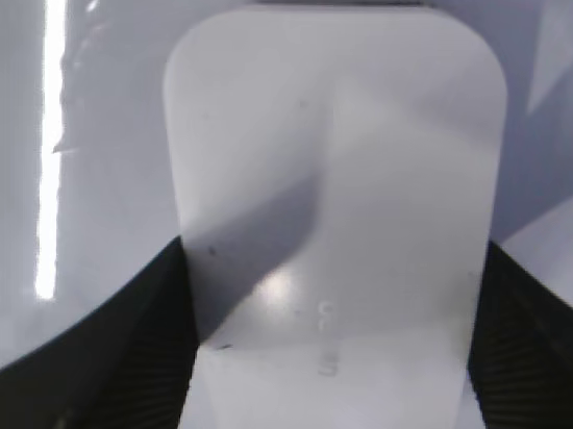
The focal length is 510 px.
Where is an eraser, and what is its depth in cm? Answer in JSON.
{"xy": [334, 168], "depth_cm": 10.3}
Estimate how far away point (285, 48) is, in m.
0.095
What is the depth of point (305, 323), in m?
0.117
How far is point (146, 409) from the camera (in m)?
0.084
